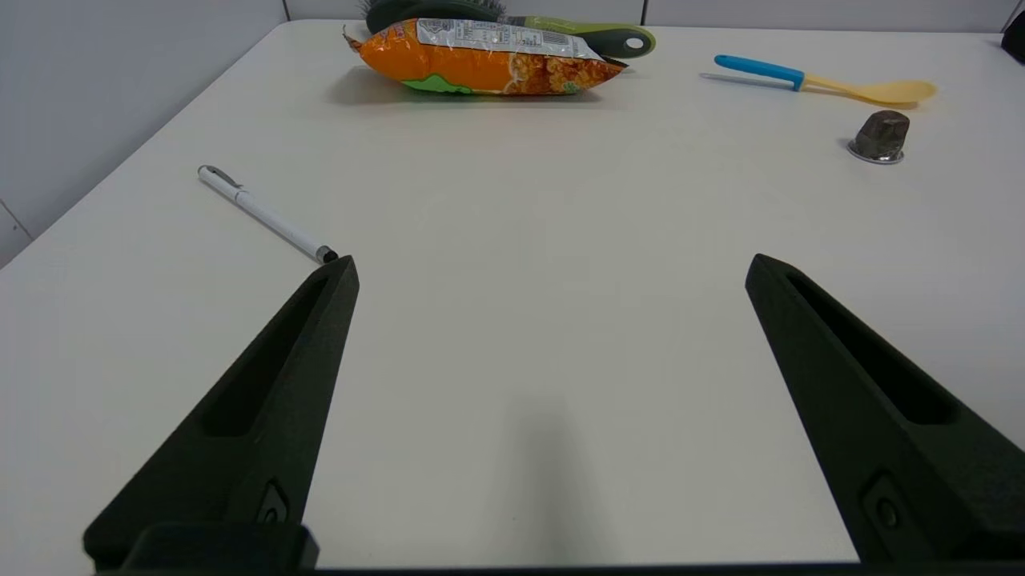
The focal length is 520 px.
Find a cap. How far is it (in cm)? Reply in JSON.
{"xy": [878, 138], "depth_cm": 35.2}
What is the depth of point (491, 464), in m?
0.191
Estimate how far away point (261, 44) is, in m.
0.539
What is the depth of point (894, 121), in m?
0.346
